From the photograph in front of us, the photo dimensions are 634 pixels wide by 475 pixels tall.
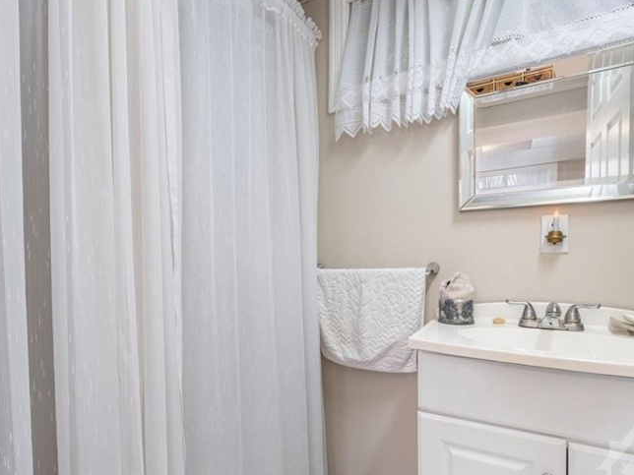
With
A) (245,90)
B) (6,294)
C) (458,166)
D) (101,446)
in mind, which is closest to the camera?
(6,294)

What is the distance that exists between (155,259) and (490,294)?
113 cm

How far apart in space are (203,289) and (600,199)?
121 cm

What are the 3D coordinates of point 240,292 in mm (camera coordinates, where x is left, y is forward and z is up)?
(237, 1138, -170)

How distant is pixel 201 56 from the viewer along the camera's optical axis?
3.37ft

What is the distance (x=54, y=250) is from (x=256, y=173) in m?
0.70

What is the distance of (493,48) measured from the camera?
1339mm

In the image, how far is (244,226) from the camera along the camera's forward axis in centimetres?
117

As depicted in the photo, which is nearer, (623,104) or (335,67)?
(623,104)

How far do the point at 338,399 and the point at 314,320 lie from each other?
0.41 m

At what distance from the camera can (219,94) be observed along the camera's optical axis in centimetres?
110

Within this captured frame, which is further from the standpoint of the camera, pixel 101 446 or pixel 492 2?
pixel 492 2

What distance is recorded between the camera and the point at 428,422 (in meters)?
1.04

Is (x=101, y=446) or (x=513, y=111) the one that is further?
(x=513, y=111)

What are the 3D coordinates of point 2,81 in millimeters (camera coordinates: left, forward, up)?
(497, 562, 247)

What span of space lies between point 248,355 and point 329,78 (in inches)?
47.4

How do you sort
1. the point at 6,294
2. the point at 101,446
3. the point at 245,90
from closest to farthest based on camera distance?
1. the point at 6,294
2. the point at 101,446
3. the point at 245,90

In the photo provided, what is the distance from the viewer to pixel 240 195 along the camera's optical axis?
116 cm

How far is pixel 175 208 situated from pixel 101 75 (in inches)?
12.5

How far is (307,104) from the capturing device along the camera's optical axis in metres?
1.54

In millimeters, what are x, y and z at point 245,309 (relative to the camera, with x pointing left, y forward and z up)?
(224, 1152, -224)

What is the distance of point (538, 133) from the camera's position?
52.1 inches

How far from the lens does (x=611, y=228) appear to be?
1.23m
